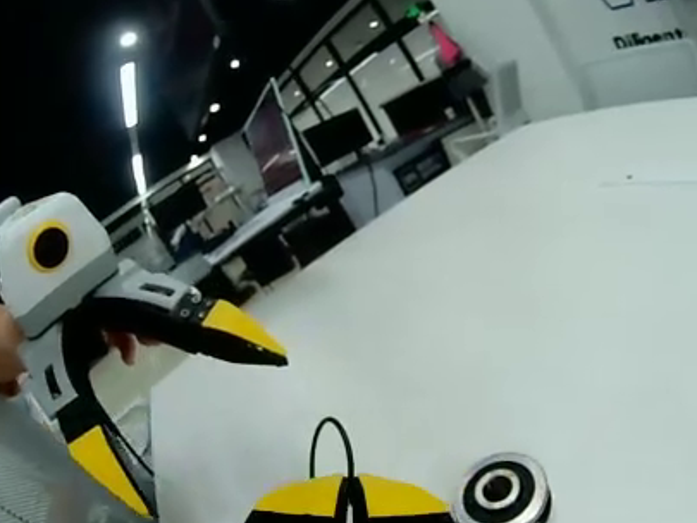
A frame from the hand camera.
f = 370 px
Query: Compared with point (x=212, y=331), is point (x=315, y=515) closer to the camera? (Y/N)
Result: Y
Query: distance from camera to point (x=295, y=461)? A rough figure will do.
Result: 22 cm
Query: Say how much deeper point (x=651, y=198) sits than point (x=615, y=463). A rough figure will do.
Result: 17 cm
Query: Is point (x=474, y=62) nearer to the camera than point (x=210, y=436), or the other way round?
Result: point (x=210, y=436)
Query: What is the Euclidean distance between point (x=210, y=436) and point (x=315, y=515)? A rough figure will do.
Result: 27 cm
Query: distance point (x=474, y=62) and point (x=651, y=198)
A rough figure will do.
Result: 220 cm
